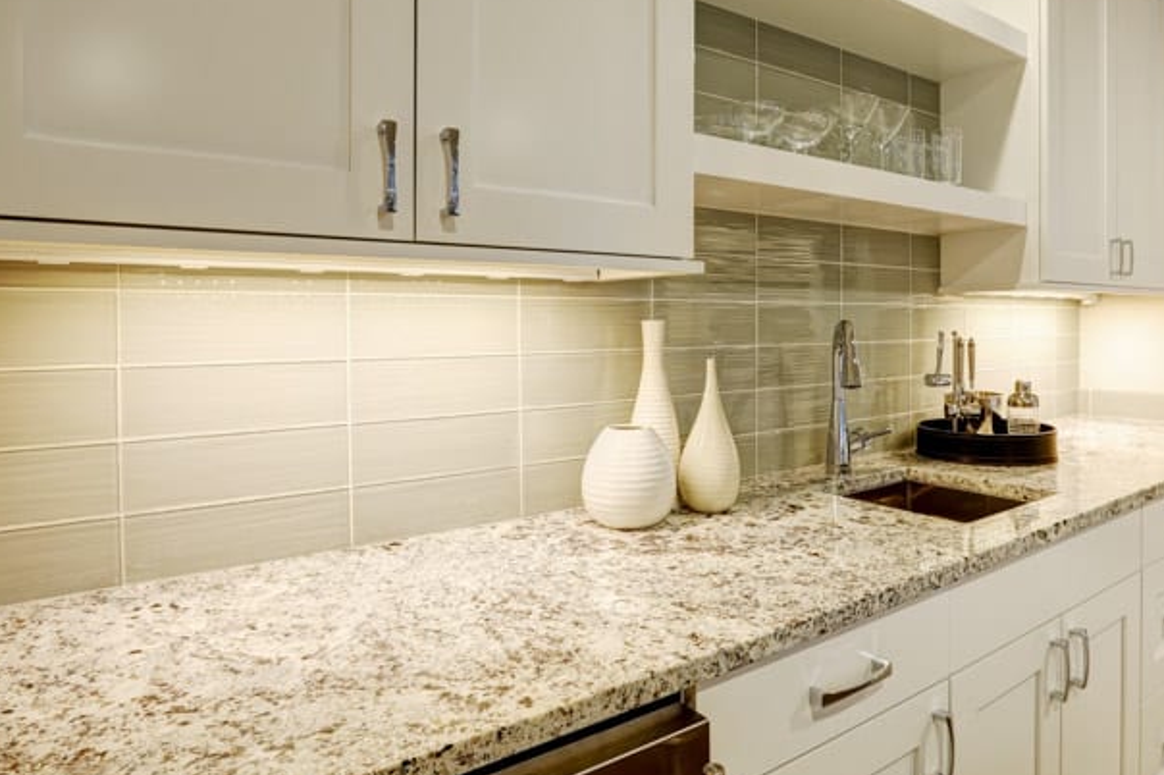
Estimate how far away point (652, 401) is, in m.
1.484
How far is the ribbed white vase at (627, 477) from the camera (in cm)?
133.5
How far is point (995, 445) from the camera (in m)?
1.947
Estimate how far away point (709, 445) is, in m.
1.467
